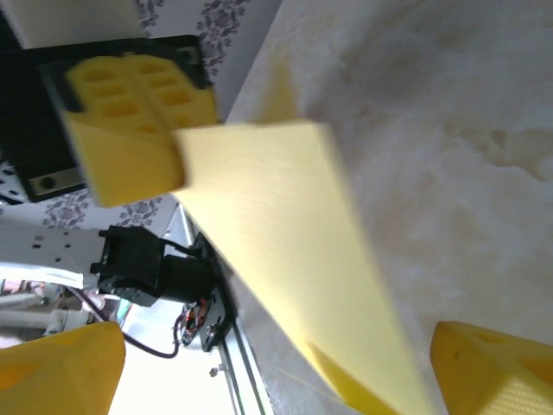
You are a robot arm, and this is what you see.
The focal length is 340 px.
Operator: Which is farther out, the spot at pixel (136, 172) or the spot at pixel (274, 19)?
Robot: The spot at pixel (274, 19).
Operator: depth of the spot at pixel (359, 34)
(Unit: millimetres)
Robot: Roughly 356 millimetres.
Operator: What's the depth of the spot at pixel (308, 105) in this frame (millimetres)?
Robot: Roughly 405 millimetres.
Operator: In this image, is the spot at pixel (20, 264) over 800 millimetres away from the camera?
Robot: No.
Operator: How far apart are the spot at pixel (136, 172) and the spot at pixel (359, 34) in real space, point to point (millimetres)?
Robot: Roughly 332 millimetres.
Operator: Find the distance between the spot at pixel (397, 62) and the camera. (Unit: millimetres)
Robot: Roughly 296 millimetres.
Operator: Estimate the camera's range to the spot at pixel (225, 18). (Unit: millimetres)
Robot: Roughly 622 millimetres.
